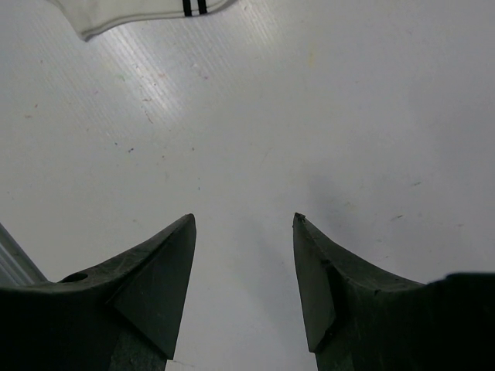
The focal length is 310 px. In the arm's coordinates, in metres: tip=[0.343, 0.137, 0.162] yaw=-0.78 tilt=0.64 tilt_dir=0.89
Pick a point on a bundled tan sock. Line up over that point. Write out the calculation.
Bundled tan sock: at (91, 17)
Where the gripper would land: (262, 166)
Offset right in the image ≈ -0.154 m
Offset up in the image ≈ 0.136 m
Image right, in the arm's axes = (cos(yaw), sin(yaw)) = (cos(-0.78), sin(-0.78)) = (0.711, -0.703)
Image up, in the arm's axes = (-sin(yaw), cos(yaw)) = (0.703, 0.711)
Move = offset right × image right + offset up × image up = -0.154 × (0.711, -0.703) + 0.136 × (0.703, 0.711) = (-0.014, 0.205) m
Target = tip + move = (0.343, 0.137) + (-0.014, 0.205) = (0.329, 0.342) m
Distance to move = √((-0.014)² + 0.205²) = 0.205 m
Lined up already (within 0.02 m)? 0.205 ≥ 0.02, so no
